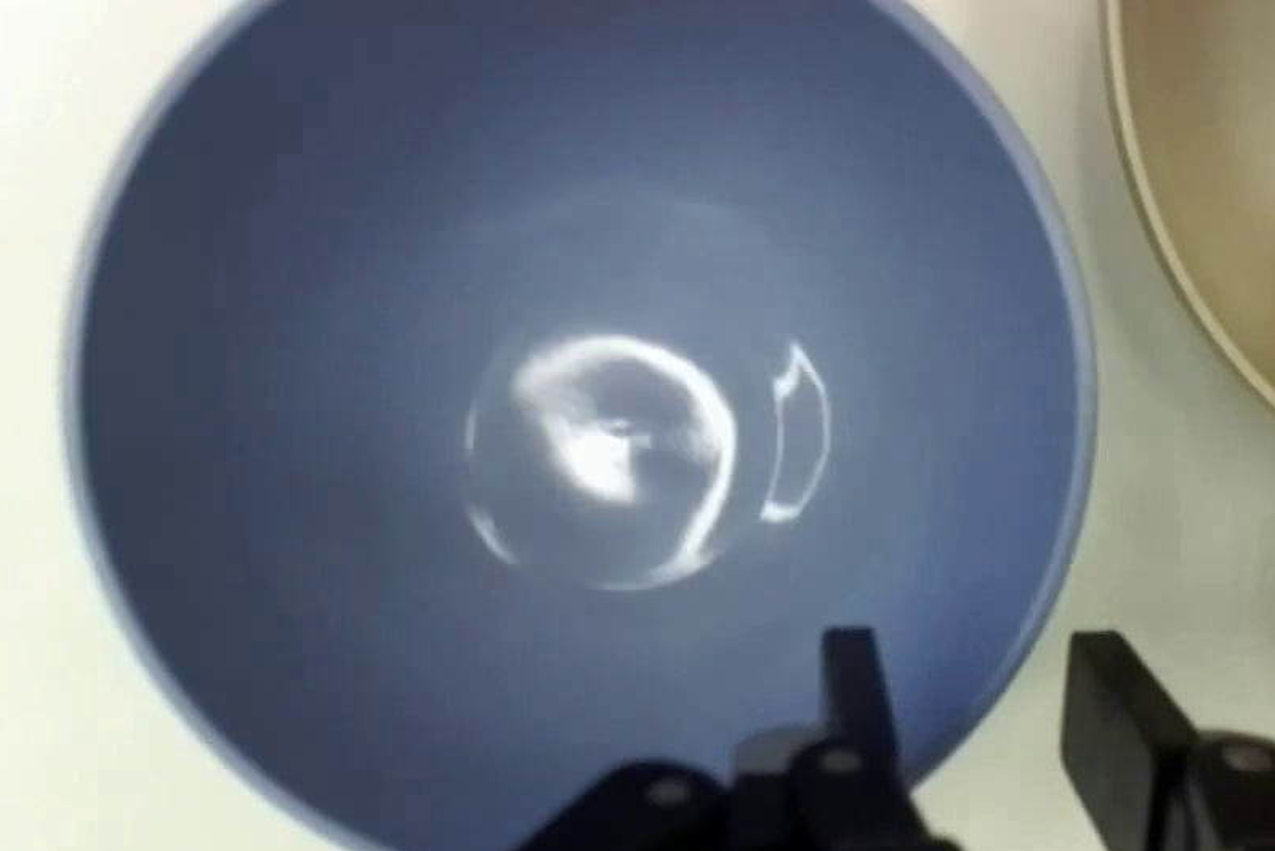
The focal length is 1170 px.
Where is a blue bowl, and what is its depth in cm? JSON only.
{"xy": [582, 346], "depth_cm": 23.9}
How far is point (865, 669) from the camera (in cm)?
15.3
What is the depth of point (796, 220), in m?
0.220
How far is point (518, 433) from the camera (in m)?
0.241
